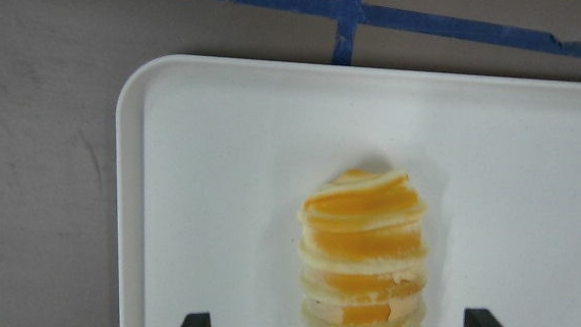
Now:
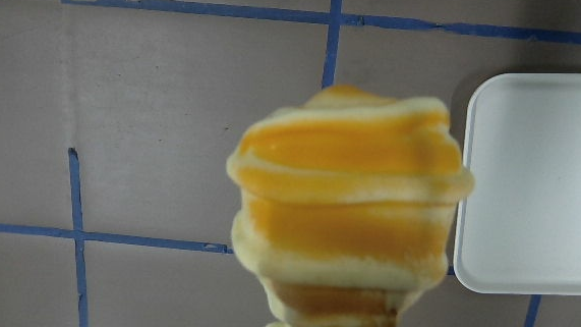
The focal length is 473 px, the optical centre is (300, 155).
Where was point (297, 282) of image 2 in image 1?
moved
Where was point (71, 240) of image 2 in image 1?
out of view
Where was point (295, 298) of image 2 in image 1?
moved
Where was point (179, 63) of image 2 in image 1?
out of view
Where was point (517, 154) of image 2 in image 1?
[219, 198]
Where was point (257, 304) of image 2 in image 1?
out of view
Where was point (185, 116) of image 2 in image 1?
out of view
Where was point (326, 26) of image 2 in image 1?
out of view
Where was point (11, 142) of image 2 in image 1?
out of view
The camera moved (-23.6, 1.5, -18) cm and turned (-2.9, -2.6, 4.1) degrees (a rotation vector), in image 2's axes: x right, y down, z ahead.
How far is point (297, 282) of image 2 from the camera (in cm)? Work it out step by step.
In image 1: it moved, so can't triangulate
Estimated depth ≈ 11.6 cm
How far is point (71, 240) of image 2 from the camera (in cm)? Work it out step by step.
In image 1: out of view, so can't triangulate
Estimated depth ≈ 49.9 cm
